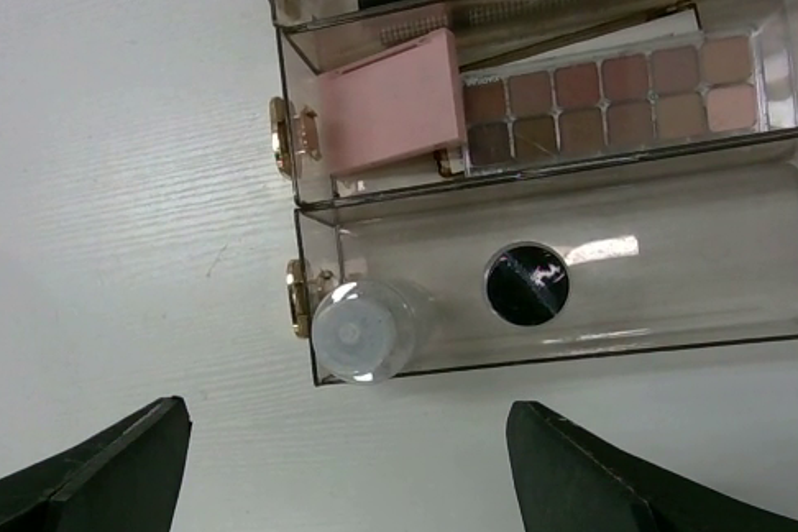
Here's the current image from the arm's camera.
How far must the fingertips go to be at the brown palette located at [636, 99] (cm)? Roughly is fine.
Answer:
I'd put it at 23cm.
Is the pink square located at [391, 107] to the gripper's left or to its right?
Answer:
Right, no doubt.
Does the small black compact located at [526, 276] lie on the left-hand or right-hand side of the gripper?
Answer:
Looks like right.
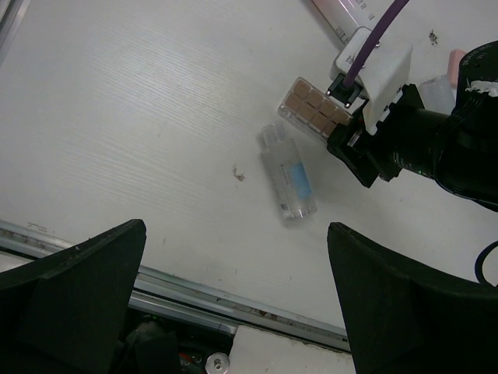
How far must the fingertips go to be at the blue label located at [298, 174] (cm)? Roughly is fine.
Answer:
I'd put it at 21cm.
